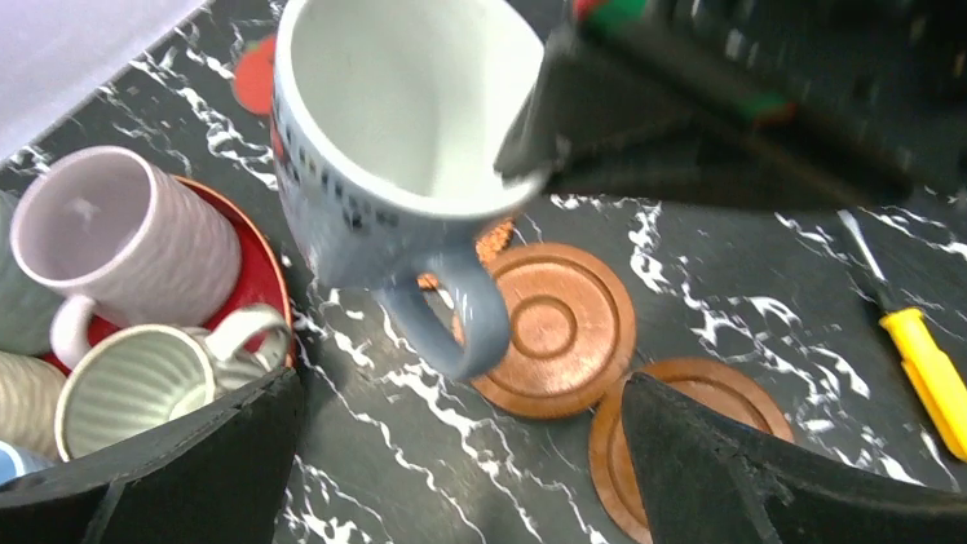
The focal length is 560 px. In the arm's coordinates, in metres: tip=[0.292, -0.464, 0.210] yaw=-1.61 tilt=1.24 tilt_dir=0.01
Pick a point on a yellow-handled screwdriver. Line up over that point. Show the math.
Yellow-handled screwdriver: at (941, 390)
Where the gripper would land: (460, 382)
Offset right in the picture ≈ 0.229 m
Offset up in the picture ≈ 0.030 m
Picture right, in the arm's axes = (cos(yaw), sin(yaw)) = (cos(-1.61), sin(-1.61)) = (-0.039, -0.999)
Picture up, in the arm's axes = (-sin(yaw), cos(yaw)) = (0.999, -0.039)
Move = offset right * picture right + offset up * picture up = 0.229 * (-0.039, -0.999) + 0.030 * (0.999, -0.039) = (0.021, -0.230) m
Target = tip + move = (0.292, -0.464) + (0.021, -0.230) = (0.313, -0.694) m
Length of the move = sqrt(0.021^2 + (-0.230)^2) = 0.231 m
Already lined up (within 0.02 m)? 0.231 >= 0.02, so no
